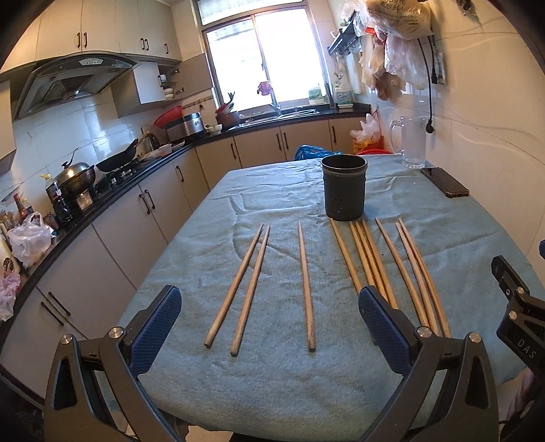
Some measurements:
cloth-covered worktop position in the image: (x=272, y=380)
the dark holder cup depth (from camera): 12.7 in.
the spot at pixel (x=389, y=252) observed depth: 10.6 in.
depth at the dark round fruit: No dark round fruit in this image.
